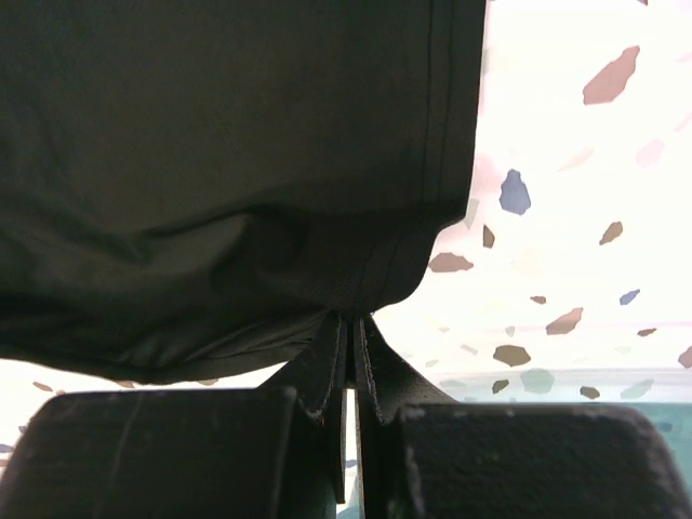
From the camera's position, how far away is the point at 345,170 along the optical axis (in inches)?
6.98

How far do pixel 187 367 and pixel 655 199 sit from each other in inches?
9.84

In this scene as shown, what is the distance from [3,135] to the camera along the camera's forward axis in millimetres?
173

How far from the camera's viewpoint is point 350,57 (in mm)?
154

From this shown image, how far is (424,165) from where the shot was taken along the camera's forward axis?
173 millimetres

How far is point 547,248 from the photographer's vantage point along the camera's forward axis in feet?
0.639

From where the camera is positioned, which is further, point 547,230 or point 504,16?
point 547,230

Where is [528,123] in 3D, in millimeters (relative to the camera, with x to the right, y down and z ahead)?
(67, -55, 164)

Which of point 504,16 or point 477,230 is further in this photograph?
point 477,230

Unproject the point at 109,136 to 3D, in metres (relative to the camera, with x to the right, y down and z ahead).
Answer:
(-0.103, -0.054, 0.176)

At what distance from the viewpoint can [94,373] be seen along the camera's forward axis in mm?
243

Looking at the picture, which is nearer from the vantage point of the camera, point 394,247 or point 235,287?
point 394,247

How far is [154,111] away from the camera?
0.558 ft

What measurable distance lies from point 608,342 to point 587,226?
0.251 feet

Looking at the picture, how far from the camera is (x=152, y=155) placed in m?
0.180

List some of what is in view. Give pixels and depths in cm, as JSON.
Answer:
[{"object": "hem", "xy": [453, 162], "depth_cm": 17.2}]

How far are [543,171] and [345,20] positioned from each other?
9.7 cm

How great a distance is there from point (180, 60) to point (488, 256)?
15.4cm
